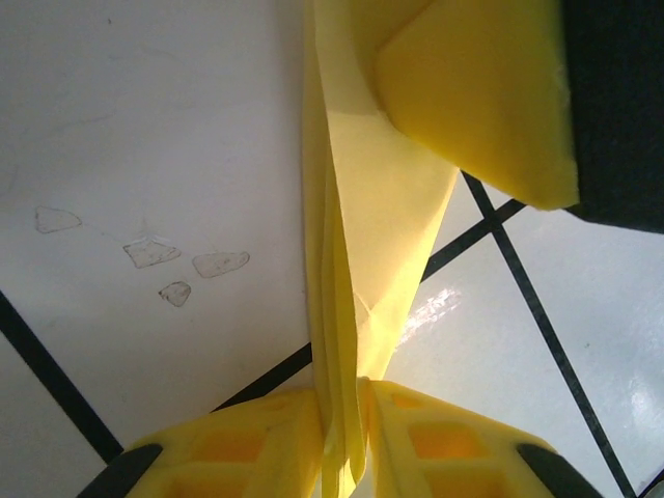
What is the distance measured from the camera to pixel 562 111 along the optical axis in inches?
1.86

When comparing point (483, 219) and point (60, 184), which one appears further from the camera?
point (483, 219)

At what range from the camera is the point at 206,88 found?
8.4 centimetres

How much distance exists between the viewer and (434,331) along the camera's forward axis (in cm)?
10.1

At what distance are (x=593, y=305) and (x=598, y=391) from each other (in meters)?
0.025

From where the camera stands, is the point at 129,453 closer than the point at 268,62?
Yes

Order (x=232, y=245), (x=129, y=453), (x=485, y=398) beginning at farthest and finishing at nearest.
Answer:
1. (x=485, y=398)
2. (x=232, y=245)
3. (x=129, y=453)

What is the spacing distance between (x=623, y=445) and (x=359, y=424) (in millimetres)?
88

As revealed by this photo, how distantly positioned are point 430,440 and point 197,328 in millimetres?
50

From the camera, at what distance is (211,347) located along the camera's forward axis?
3.34 inches

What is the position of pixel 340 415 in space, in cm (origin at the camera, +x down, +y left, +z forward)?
(3.7, -0.2, 9.1)

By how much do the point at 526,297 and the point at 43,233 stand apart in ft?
0.368

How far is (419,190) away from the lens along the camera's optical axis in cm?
9.4

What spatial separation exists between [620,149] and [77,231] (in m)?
0.087

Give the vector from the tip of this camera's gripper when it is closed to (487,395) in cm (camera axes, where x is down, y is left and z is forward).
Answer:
(0.3, -3.9, 1.3)

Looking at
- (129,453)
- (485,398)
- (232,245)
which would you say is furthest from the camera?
(485,398)

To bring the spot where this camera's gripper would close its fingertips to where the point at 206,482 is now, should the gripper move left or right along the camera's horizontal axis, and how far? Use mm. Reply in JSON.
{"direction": "left", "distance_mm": 19}

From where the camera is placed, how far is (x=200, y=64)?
0.083 m

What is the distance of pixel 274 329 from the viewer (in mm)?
89

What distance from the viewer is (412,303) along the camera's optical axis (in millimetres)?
99

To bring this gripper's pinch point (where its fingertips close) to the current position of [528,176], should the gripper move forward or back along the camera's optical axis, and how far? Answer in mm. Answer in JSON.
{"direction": "back", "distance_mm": 39}

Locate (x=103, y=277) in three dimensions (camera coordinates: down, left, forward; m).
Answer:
(0.005, 0.044, 0.079)

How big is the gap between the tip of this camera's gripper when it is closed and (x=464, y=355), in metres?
0.035

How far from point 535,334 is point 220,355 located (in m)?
0.083

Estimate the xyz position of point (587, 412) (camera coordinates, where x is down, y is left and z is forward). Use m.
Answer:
(0.046, -0.074, 0.117)

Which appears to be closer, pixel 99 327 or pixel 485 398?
pixel 99 327

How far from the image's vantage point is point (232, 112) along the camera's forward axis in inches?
3.36
